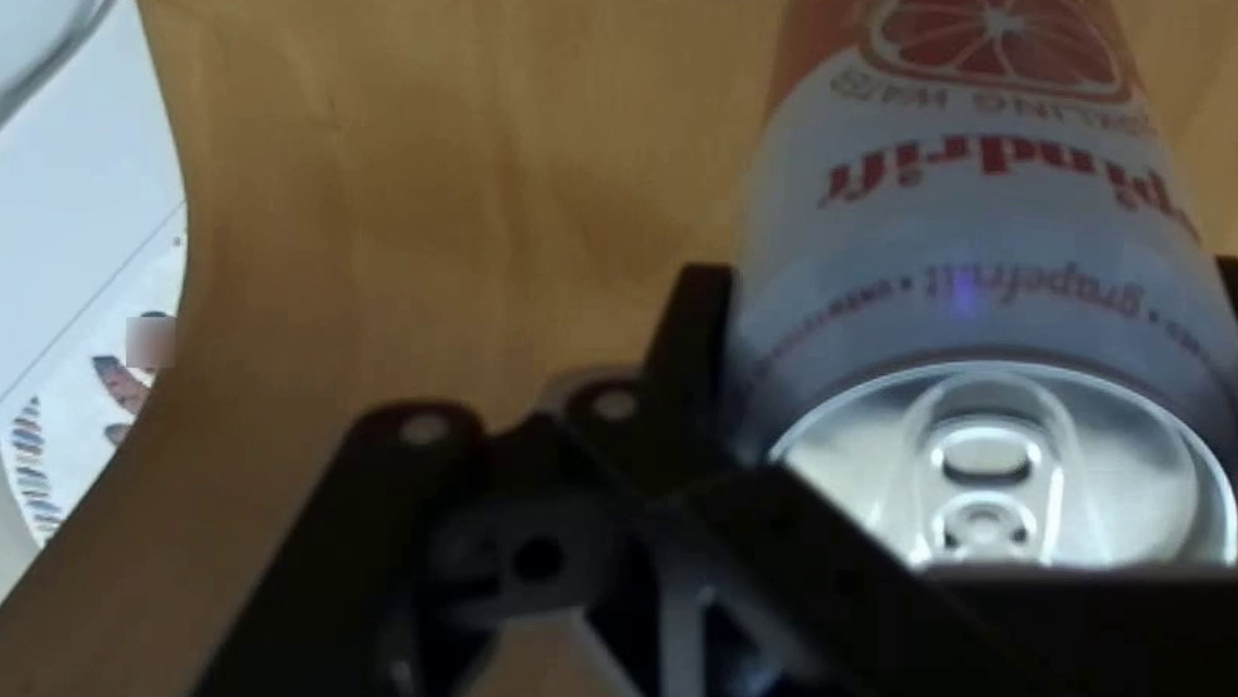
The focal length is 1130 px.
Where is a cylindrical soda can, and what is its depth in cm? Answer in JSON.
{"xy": [986, 354], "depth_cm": 11.9}
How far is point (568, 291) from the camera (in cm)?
31.5
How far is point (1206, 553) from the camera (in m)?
0.132
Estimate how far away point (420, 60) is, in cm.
27.6
